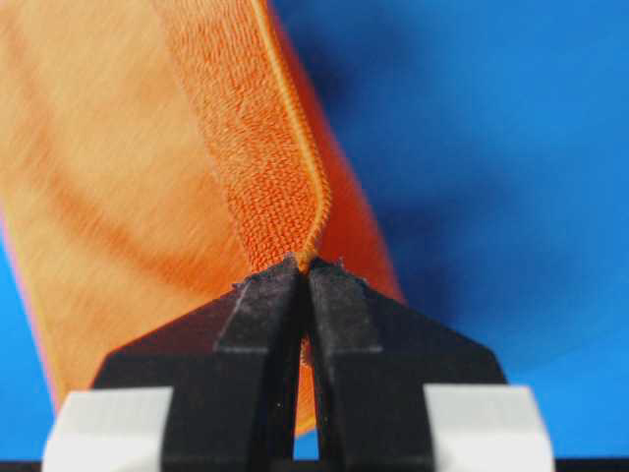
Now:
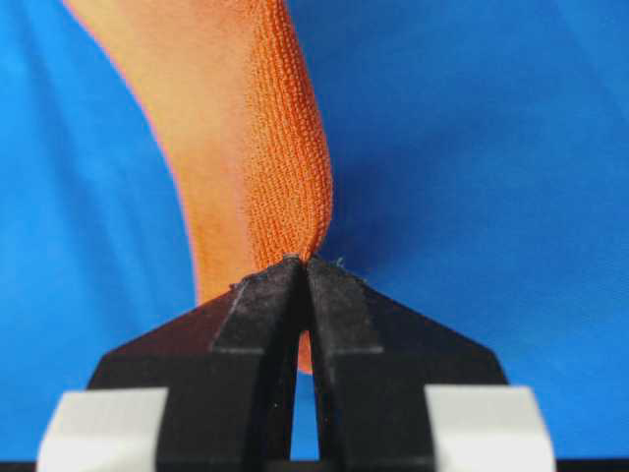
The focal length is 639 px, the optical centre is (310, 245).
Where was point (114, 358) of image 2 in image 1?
on the gripper
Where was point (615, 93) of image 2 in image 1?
out of view
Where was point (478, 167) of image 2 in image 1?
[514, 128]
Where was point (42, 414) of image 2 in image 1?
[37, 433]
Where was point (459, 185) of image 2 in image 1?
[492, 150]
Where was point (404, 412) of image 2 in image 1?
on the gripper
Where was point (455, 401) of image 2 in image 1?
on the gripper
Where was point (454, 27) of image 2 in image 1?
out of view
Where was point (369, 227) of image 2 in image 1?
[386, 207]
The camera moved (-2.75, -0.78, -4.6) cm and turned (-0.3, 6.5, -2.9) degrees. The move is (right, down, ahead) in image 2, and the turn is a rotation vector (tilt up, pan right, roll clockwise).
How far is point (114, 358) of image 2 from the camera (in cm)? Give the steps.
Same point in image 1: it moves with the camera, so can't triangulate
Depth by eye ~ 8.3 cm
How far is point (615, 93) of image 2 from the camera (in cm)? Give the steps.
Same point in image 1: out of view, so can't triangulate
Depth by eye ~ 32.2 cm
